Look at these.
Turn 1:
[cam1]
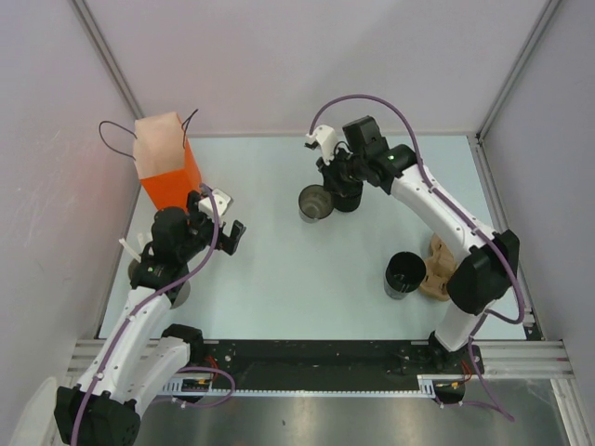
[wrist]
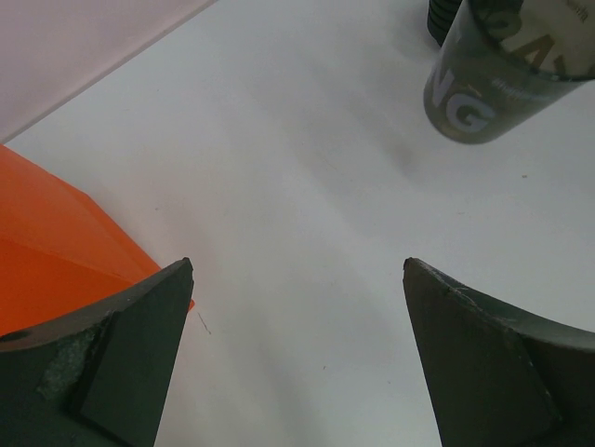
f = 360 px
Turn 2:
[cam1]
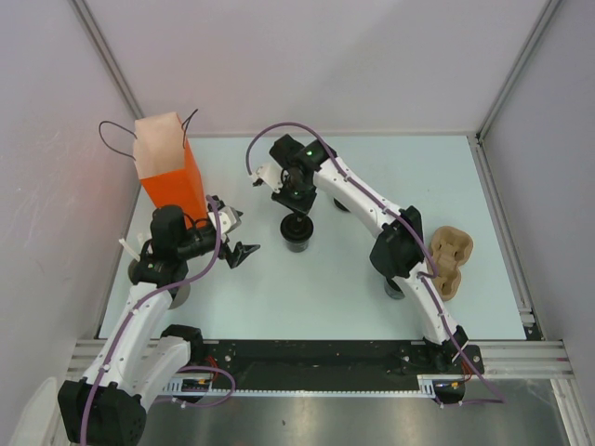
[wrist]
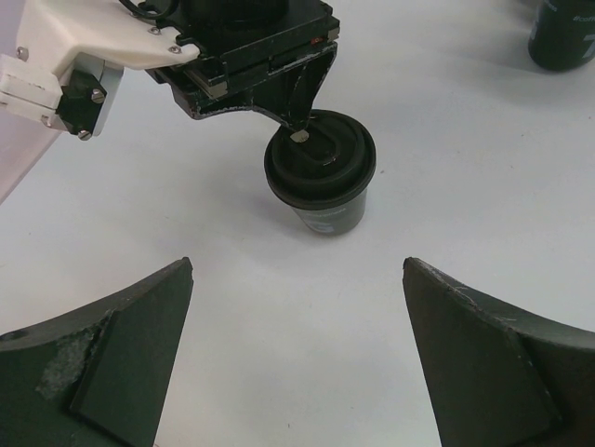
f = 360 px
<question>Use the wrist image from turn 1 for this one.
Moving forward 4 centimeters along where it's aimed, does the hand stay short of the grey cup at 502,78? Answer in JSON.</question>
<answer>{"estimate": true}</answer>
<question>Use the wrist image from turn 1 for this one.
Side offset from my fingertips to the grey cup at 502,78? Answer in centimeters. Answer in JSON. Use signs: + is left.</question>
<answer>{"left_cm": -10.4}</answer>
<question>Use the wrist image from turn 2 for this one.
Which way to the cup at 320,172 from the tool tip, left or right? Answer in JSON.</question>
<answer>{"estimate": "right"}</answer>
